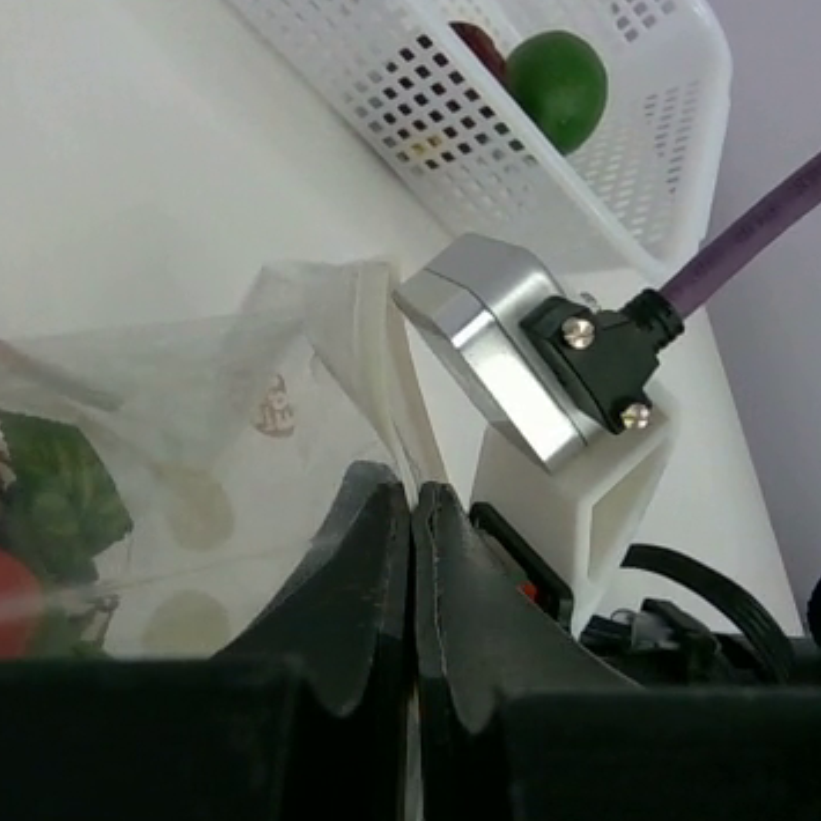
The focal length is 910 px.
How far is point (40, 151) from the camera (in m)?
0.352
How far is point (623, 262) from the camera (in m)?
0.448
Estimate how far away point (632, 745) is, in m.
0.032
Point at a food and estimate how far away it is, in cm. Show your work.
Pixel: (558, 72)
Endpoints: (525, 40), (595, 123)
Size in the image = √((595 - 525)² + (123 - 40)²) = 109 px
Real size ≈ 6.4 cm
Distance from the camera = focal length · real size / size in the image = 910 · 6.4 / 109 = 53.4 cm
